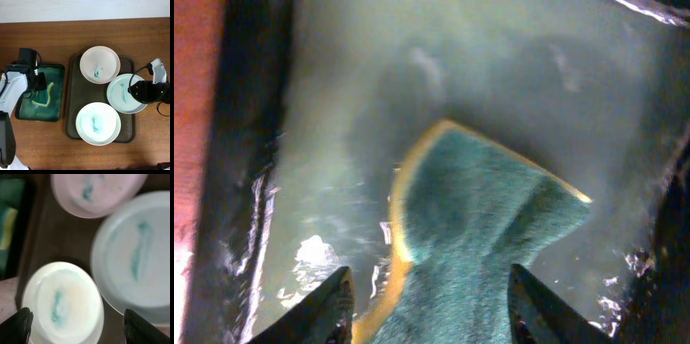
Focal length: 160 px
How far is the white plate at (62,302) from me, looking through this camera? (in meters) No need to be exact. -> 0.33
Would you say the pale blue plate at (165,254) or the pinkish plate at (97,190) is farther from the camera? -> pinkish plate
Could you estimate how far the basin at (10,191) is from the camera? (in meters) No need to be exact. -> 0.43
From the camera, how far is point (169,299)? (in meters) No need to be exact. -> 0.24
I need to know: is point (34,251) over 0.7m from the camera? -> No
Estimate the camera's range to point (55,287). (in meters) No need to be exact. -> 0.34
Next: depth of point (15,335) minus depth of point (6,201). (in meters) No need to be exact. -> -0.36
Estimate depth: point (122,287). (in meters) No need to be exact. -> 0.28
